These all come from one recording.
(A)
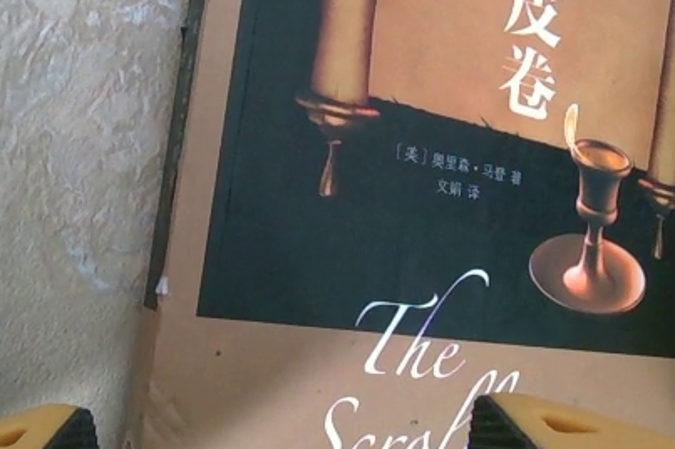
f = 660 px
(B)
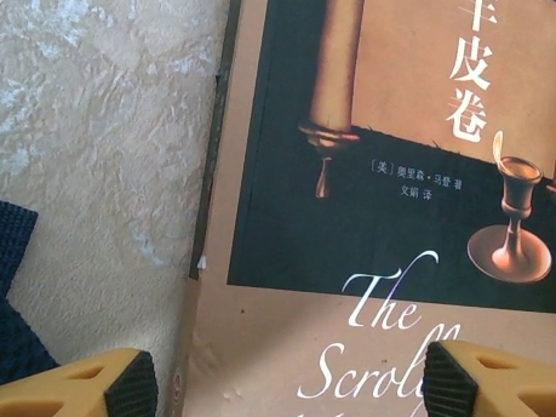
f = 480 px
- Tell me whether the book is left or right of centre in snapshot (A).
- right
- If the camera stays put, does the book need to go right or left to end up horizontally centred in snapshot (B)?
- left
